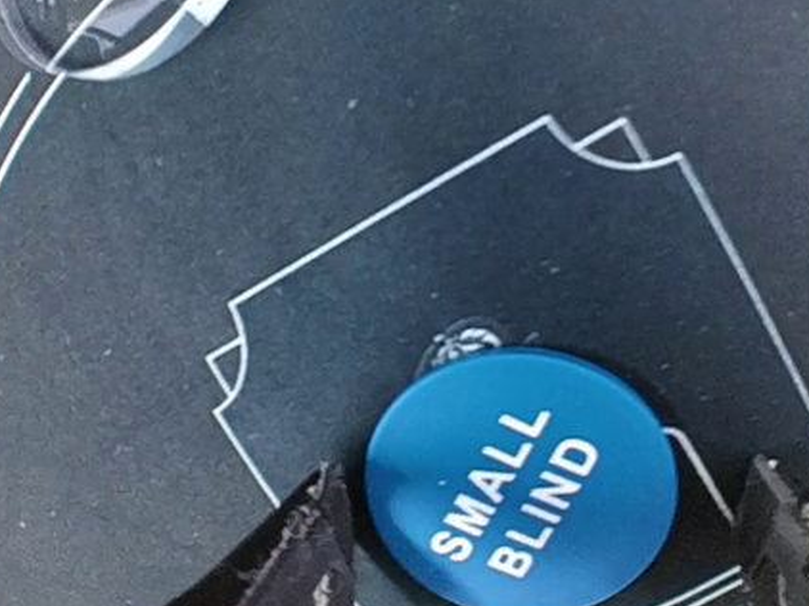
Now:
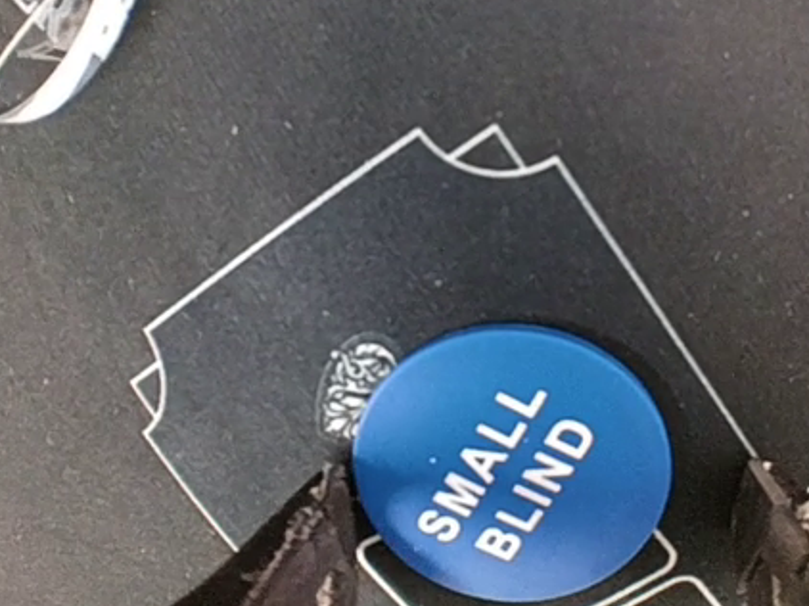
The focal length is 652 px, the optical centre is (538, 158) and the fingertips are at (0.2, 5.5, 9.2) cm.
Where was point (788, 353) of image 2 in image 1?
out of view
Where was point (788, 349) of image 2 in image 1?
out of view
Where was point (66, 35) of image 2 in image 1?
out of view
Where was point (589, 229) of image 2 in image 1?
[704, 225]
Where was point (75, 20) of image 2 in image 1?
out of view
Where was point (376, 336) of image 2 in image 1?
[484, 321]
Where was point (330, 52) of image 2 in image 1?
[459, 34]
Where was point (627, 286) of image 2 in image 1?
[735, 283]
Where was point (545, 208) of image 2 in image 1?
[664, 202]
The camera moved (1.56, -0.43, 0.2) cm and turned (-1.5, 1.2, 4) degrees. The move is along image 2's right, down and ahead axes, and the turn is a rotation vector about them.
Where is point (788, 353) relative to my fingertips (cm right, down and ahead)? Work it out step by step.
Match in image 1: out of view, so can't triangulate
Depth by eye ≈ 9.2 cm
Right of the camera ≈ 3.8 cm
Down from the camera ≈ 3.0 cm
From the fingertips = (right, down, depth) − fingertips = (3.8, 3.0, 9.2) − (0.2, 5.5, 9.2) = (3.6, -2.5, 0.0) cm
Between the fingers? no
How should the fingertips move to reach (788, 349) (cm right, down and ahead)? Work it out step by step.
Match in image 1: out of view, so can't triangulate
Depth by eye ≈ 9.2 cm
Right of the camera ≈ 3.8 cm
Down from the camera ≈ 2.9 cm
From the fingertips = (right, down, depth) − fingertips = (3.8, 2.9, 9.2) − (0.2, 5.5, 9.2) = (3.6, -2.6, 0.0) cm
Between the fingers? no
